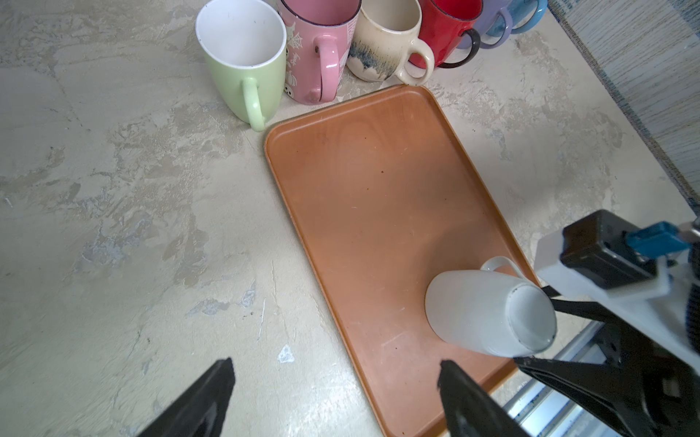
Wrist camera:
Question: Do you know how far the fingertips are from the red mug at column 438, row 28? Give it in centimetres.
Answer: approx. 39.8 cm

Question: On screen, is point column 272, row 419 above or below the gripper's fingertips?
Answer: below

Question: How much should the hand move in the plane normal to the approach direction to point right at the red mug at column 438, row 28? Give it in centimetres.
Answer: 14.6 cm to the right, then 14.7 cm up

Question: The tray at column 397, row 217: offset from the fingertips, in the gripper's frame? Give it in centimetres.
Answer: 8.5 cm to the right, then 6.4 cm down, then 22.2 cm forward

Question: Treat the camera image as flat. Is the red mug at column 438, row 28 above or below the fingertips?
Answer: above

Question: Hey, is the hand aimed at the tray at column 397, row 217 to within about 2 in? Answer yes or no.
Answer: no

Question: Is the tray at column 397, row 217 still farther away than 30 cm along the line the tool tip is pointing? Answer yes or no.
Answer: no

